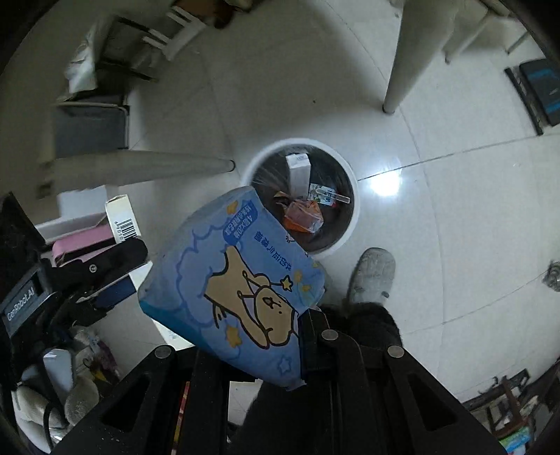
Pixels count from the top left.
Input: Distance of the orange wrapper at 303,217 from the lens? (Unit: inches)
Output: 20.9 in
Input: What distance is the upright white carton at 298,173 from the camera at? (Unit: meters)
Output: 0.460 m
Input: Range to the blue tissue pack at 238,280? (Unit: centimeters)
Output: 7.3 cm
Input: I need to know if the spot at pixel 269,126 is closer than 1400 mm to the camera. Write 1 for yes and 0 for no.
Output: 1
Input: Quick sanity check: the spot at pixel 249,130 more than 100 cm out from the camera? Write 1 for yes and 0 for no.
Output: 0
